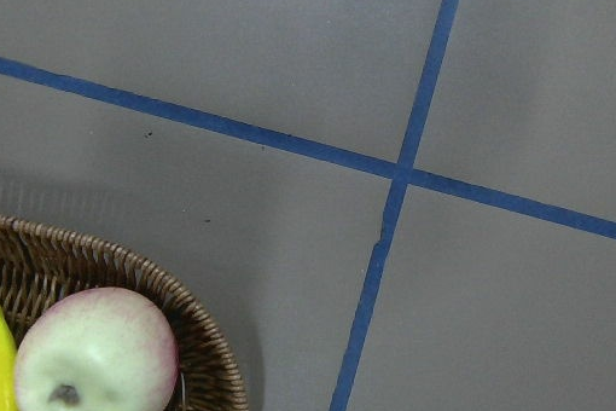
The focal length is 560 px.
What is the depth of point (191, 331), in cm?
31.4
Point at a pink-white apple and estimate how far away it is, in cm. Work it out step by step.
Pixel: (97, 365)
Edge pixels: (15, 369), (176, 369)
Span in the image = 176 - 15 = 161 px
Physical span ~ 7.7 cm
Distance = focal length * physical span / span in the image = 560 * 7.7 / 161 = 26.8 cm
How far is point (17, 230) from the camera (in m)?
0.301
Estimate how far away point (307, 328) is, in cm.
34.7
